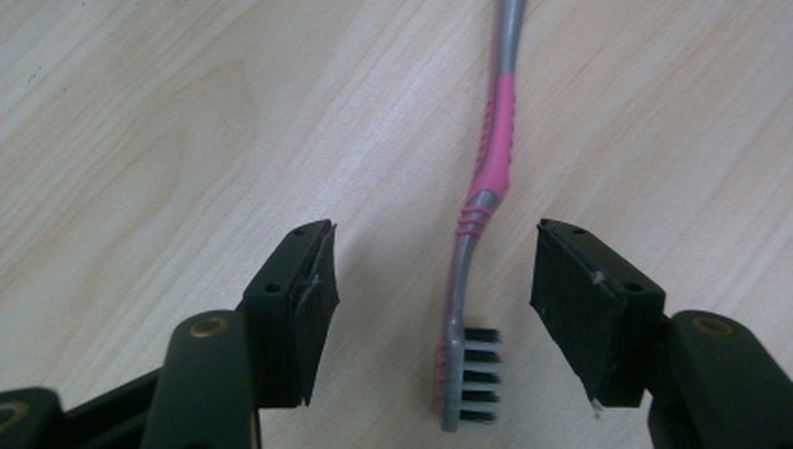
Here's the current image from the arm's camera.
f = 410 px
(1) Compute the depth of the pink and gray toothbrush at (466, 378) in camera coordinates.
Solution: 117 mm
